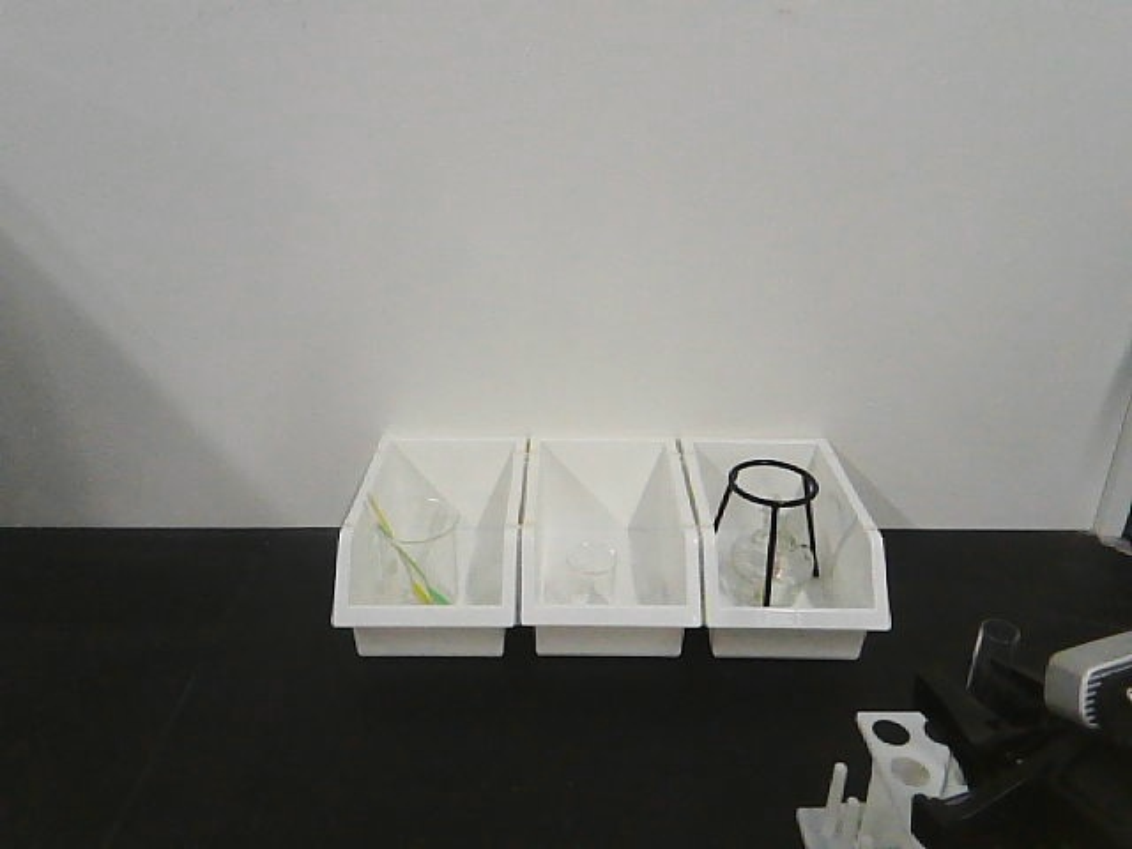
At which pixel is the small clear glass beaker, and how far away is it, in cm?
(589, 565), 88.4 cm
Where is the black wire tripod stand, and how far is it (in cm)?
(772, 483), 92.0 cm
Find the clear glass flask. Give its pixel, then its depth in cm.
(747, 535), 94.7 cm
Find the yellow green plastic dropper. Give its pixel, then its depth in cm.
(423, 586), 84.6 cm
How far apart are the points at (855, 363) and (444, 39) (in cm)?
50.3
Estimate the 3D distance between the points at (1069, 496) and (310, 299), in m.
0.826
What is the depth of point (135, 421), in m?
0.922
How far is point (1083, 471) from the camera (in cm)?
93.2
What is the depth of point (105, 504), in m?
0.957
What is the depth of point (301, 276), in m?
0.850
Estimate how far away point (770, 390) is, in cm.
89.3
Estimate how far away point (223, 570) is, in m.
0.924
